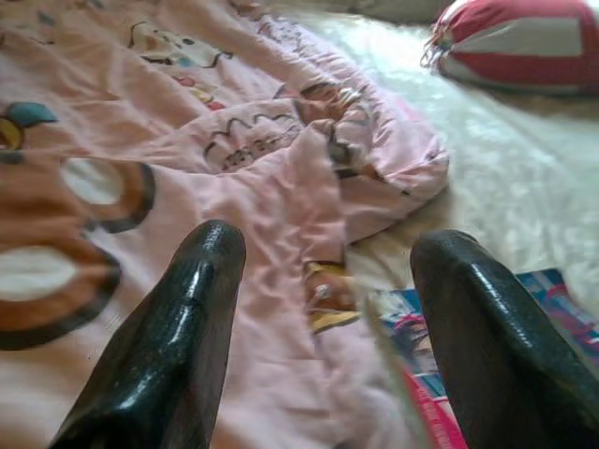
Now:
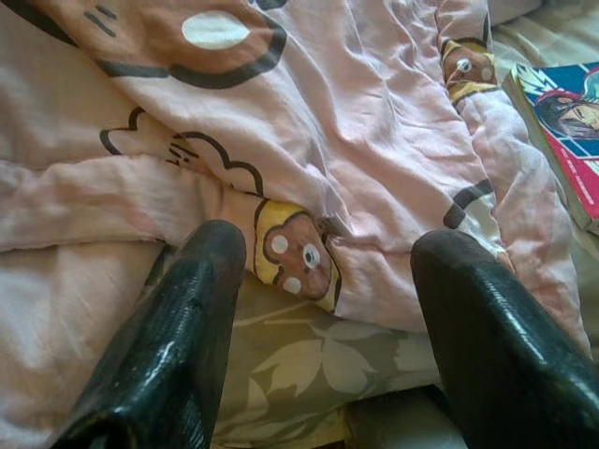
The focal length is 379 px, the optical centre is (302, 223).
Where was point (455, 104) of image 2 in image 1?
[313, 336]
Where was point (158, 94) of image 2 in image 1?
out of view
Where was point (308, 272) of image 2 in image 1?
out of view
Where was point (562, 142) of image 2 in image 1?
[419, 380]
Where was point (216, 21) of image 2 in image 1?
[36, 259]
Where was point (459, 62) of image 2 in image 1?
[317, 288]
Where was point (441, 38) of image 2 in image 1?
[303, 259]
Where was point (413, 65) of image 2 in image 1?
[274, 287]
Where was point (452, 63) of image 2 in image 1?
[311, 288]
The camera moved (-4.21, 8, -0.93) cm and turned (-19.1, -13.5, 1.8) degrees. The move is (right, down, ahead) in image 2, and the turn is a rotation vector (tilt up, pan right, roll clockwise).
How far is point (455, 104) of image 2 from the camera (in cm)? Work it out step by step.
Same point in image 1: (313, 336)
Lens distortion: small
With the camera's turn undone = (313, 336) rotated by (19.1, 13.5, -1.8) degrees = (405, 206)
Parallax in y = 206 - 104 = 102 px
Pixels from centre = 206 - 223 = -17 px
Depth = (focal length * move down - pixels from centre * move ahead) / parallax = (379 * 8 - (-17) * (-0.93)) / 102 = (3032 - 15.81) / 102 = 3016.19 / 102 = 29.6 cm
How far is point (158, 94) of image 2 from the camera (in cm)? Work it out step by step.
Same point in image 1: out of view, so can't triangulate
Depth ≈ 22.0 cm
